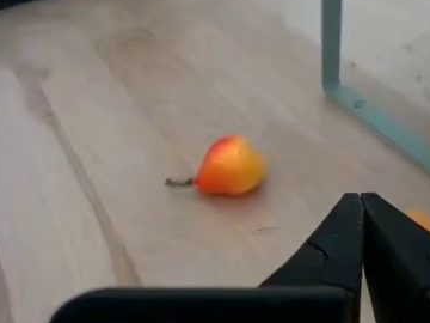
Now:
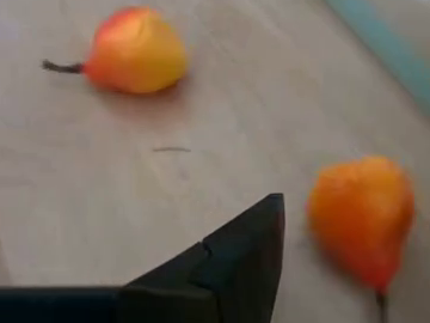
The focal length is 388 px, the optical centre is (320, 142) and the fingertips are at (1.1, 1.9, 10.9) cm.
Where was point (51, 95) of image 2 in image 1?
[173, 203]
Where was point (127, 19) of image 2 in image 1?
[228, 145]
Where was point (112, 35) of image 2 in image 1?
[219, 157]
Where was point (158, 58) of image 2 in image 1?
[250, 168]
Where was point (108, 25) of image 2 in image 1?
[213, 150]
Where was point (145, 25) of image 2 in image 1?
[242, 148]
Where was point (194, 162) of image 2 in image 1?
[282, 235]
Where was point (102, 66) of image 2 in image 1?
[210, 178]
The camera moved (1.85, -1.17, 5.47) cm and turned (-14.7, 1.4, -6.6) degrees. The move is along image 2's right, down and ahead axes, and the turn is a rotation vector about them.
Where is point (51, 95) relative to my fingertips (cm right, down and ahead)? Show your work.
In image 1: (173, 203)
Lens distortion: small
Corrected for the turn = (173, 203) rotated by (14.7, -1.4, 6.6) degrees = (162, 85)
Parallax in x = 162 - 51 = 111 px
Pixels from centre = 162 - 320 = -158 px
Depth = (focal length · move right - pixels from centre · move ahead) / parallax = (388 · 1.85 - (-158) · 5.47) / 111 = (717.8 - (-864.26)) / 111 = 1582.06 / 111 = 14.3 cm
Right of the camera ≈ -10.1 cm
Down from the camera ≈ -1.7 cm
Offset = (right, down, depth) - fingertips = (-10.1, -1.7, 14.3) - (1.1, 1.9, 10.9) = (-11.2, -3.6, 3.4) cm
Between the fingers? no
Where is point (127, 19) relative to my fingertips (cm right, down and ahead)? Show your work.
In image 1: (228, 145)
Lens distortion: small
Corrected for the turn = (228, 145) rotated by (14.7, -1.4, 6.6) degrees = (221, 31)
Parallax in x = 221 - 127 = 94 px
Pixels from centre = 221 - 320 = -99 px
Depth = (focal length · move right - pixels from centre · move ahead) / parallax = (388 · 1.85 - (-99) · 5.47) / 94 = (717.8 - (-541.53)) / 94 = 1259.33 / 94 = 13.4 cm
Right of the camera = (x - centre x) · depth / focal length = (127 - 320) · 13.4 / 388 = -6.7 cm
Down from the camera = (y - centre y) · depth / focal length = (19 - 142) · 13.4 / 388 = -4.2 cm
Offset = (right, down, depth) - fingertips = (-6.7, -4.2, 13.4) - (1.1, 1.9, 10.9) = (-7.8, -6.1, 2.5) cm
Between the fingers? no
